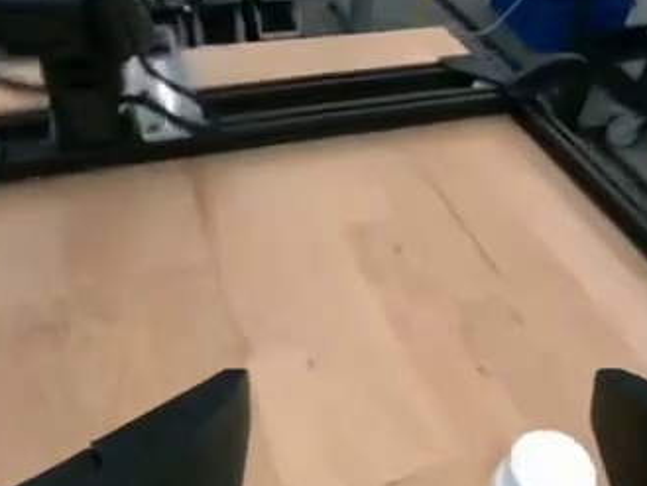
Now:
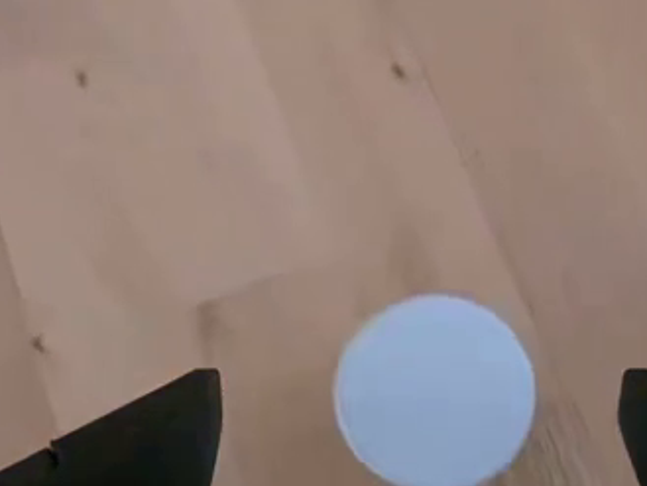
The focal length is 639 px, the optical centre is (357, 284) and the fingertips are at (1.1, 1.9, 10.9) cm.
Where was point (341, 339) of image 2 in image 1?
out of view
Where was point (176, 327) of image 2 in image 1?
out of view
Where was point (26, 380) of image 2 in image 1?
out of view
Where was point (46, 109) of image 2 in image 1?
[292, 378]
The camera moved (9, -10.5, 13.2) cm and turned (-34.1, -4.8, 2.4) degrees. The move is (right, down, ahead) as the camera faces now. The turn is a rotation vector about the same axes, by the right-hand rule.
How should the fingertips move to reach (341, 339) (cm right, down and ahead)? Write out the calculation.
In image 1: out of view, so can't triangulate
Depth ≈ 19.0 cm
Right of the camera = (x - centre x) * depth / focal length = (341 - 357) * 19.0 / 639 = -0.5 cm
Down from the camera = (y - centre y) * depth / focal length = (339 - 284) * 19.0 / 639 = 1.6 cm
From the fingertips = (right, down, depth) - fingertips = (-0.5, 1.6, 19.0) - (1.1, 1.9, 10.9) = (-1.6, -0.3, 8.1) cm
Would closing now pinch that exact spot? no
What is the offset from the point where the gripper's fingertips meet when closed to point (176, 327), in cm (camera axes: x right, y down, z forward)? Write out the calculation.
In image 1: out of view, so can't triangulate
Depth ≈ 19.0 cm
Right of the camera = (x - centre x) * depth / focal length = (176 - 357) * 19.0 / 639 = -5.4 cm
Down from the camera = (y - centre y) * depth / focal length = (327 - 284) * 19.0 / 639 = 1.3 cm
From the fingertips = (right, down, depth) - fingertips = (-5.4, 1.3, 19.0) - (1.1, 1.9, 10.9) = (-6.5, -0.6, 8.1) cm
Would closing now pinch that exact spot? no
